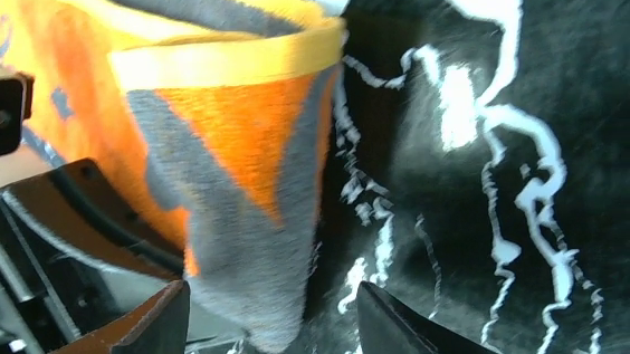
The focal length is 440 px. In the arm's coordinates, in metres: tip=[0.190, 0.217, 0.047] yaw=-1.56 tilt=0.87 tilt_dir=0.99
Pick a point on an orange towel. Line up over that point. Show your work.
Orange towel: at (184, 75)
Going straight down, the gripper lands at: (336, 258)
Offset right in the picture ~ -0.014 m
Offset up in the picture ~ 0.070 m
Picture right, in the arm's axes = (cos(yaw), sin(yaw)) = (cos(-1.56), sin(-1.56)) = (0.011, -1.000)
Picture up, in the arm's axes = (-sin(yaw), cos(yaw)) = (1.000, 0.011)
Move = offset right * picture right + offset up * picture up = -0.014 * (0.011, -1.000) + 0.070 * (1.000, 0.011) = (0.070, 0.015) m
Goal = tip + move = (0.190, 0.217) + (0.070, 0.015) = (0.260, 0.232) m
Length of the move = sqrt(0.070**2 + 0.015**2) = 0.072 m
Lined up before moving (within 0.02 m)? 0.072 >= 0.02, so no
